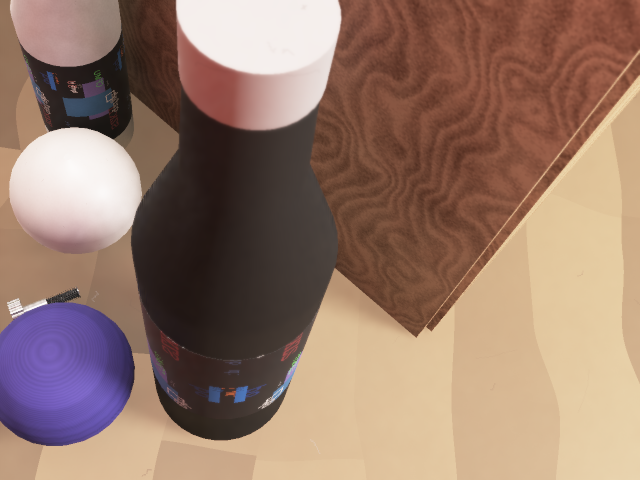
true distance the ball at 63,374 to the spot at 509,417 ... 20.0cm
farther item, the bottle at 238,214 vs the ball at 63,374 ... the ball
farther from camera (the spot at 0,18 vs the spot at 509,417) ... the spot at 0,18
closer to viewer the spot at 473,188 vs the spot at 69,155 ... the spot at 473,188
distance the spot at 541,56 to the bottle at 238,214 ... 9.3cm
the spot at 147,178 depth (from camera) ... 38.1cm
the spot at 541,56 depth from viewpoint ... 20.1cm
